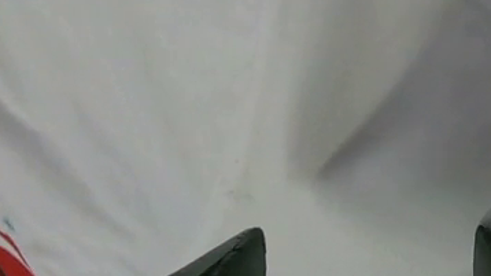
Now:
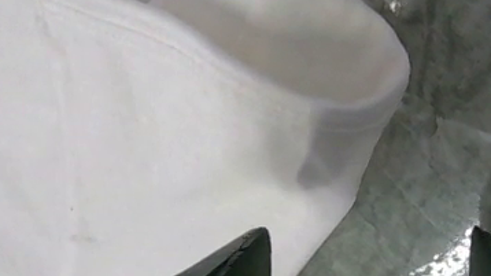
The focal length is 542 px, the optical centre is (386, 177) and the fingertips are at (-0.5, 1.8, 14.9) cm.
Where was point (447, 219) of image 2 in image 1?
out of view
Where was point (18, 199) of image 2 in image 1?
[174, 140]
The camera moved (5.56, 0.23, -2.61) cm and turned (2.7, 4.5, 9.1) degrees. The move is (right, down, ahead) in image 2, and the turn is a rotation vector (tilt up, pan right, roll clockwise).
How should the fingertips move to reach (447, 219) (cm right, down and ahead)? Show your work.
Same point in image 1: out of view, so can't triangulate
Estimated depth ~ 15.6 cm
Right of the camera = (x - centre x) * depth / focal length = (447 - 386) * 15.6 / 542 = 1.8 cm
Down from the camera = (y - centre y) * depth / focal length = (219 - 177) * 15.6 / 542 = 1.2 cm
Offset = (right, down, depth) - fingertips = (1.8, 1.2, 15.6) - (-0.5, 1.8, 14.9) = (2.3, -0.6, 0.7) cm
Between the fingers? maybe
